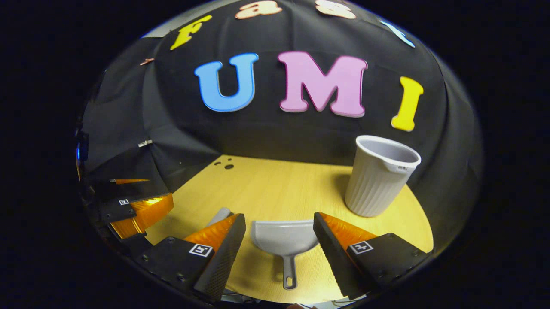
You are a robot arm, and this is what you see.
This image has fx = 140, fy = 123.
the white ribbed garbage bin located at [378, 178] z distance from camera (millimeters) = 292
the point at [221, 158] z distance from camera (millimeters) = 866
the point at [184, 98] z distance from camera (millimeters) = 588
